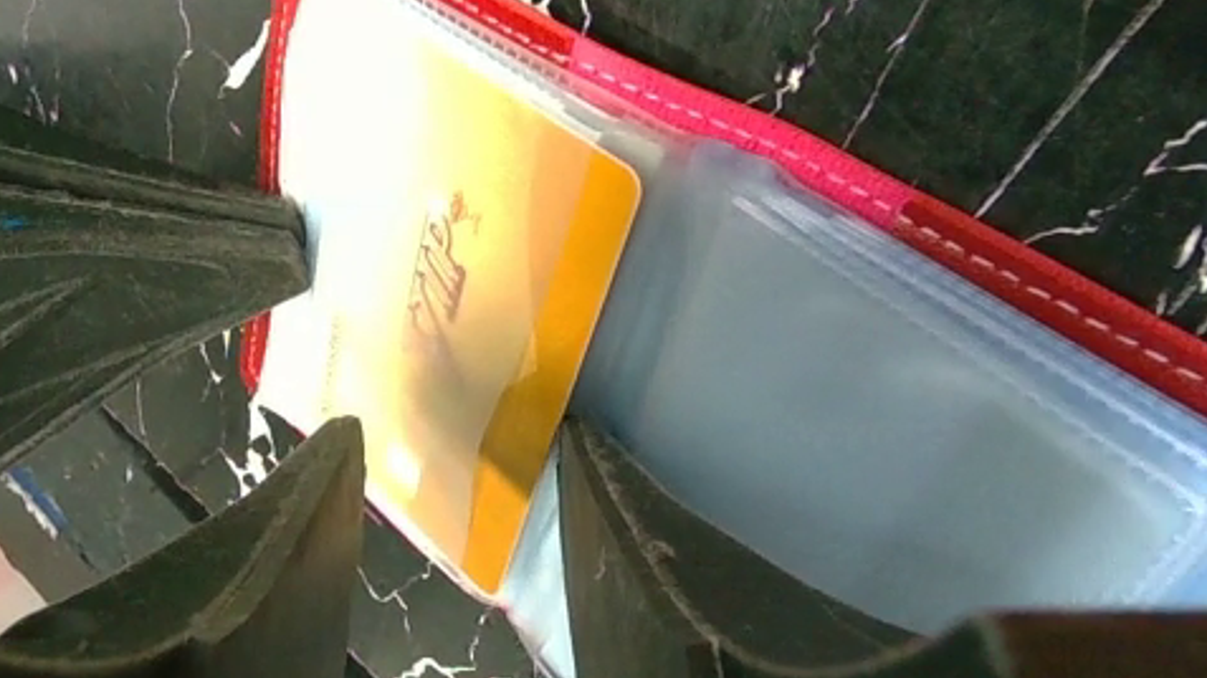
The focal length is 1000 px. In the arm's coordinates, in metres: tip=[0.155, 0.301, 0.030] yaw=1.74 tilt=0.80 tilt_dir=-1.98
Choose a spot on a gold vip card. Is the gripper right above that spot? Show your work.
Gold vip card: pixel (464, 213)
Going straight down, the gripper lands at: (497, 419)
Offset right in the picture ≈ -0.008 m
Offset up in the picture ≈ 0.032 m
Picture right, in the arm's axes = (cos(yaw), sin(yaw)) = (cos(1.74), sin(1.74)) = (-0.168, 0.986)
Picture up, in the arm's axes = (-sin(yaw), cos(yaw)) = (-0.986, -0.168)
Move = offset right × picture right + offset up × picture up = -0.008 × (-0.168, 0.986) + 0.032 × (-0.986, -0.168) = (-0.030, -0.013) m
New position = tip + move = (0.155, 0.301) + (-0.030, -0.013) = (0.125, 0.288) m
Distance to move = √((-0.030)² + (-0.013)²) = 0.033 m
Lined up (within 0.02 m)? 0.033 ≥ 0.02, so no
